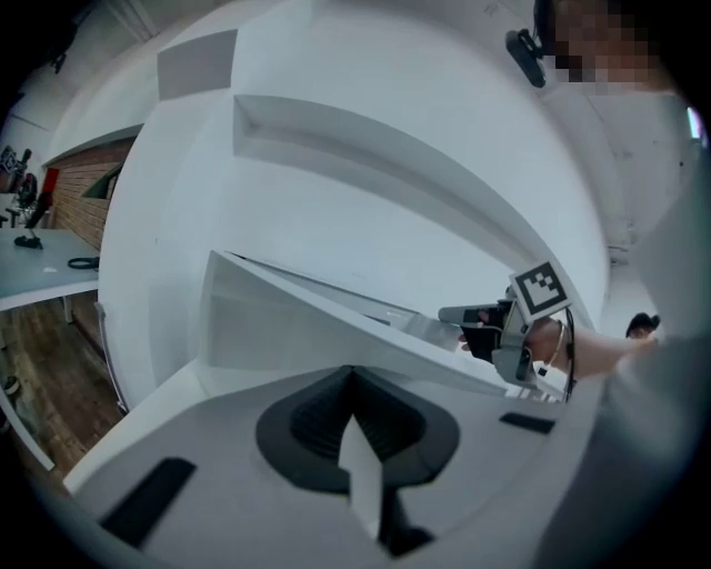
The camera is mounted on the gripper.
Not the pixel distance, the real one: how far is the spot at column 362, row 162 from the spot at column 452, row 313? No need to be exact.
0.57 m
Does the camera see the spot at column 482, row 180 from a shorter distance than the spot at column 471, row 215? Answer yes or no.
Yes
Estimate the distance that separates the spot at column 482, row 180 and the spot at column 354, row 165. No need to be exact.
0.44 m
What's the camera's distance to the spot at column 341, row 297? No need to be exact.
0.27 m
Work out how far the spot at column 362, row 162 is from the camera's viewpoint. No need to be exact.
0.52 m
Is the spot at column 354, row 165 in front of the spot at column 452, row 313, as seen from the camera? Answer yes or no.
No
